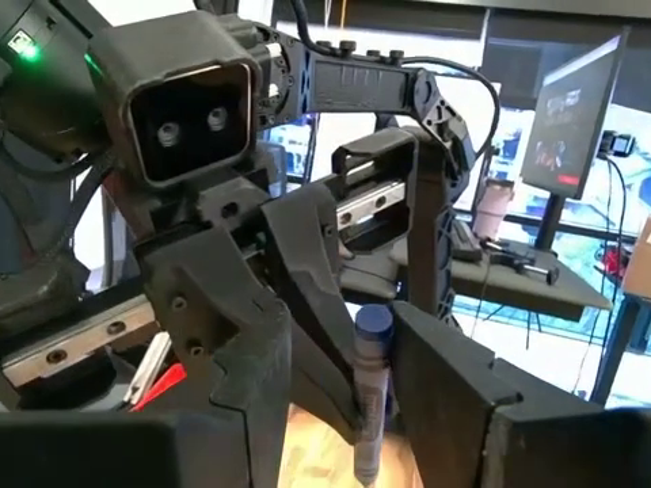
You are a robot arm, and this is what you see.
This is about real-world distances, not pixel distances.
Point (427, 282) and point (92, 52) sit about 419 millimeters from each other.
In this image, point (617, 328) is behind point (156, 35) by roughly 2159 millimeters.
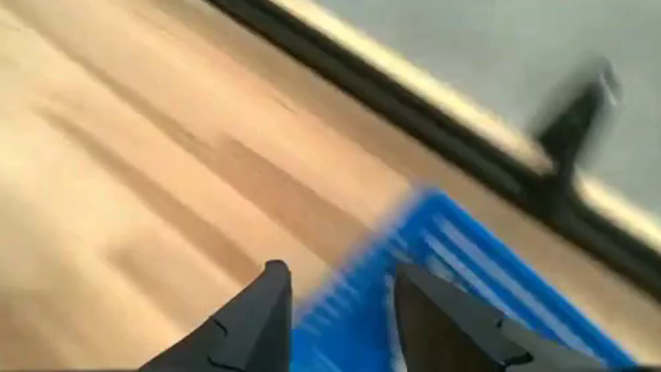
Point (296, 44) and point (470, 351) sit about 259 millimeters from each other.
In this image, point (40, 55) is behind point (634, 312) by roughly 61 millimeters.
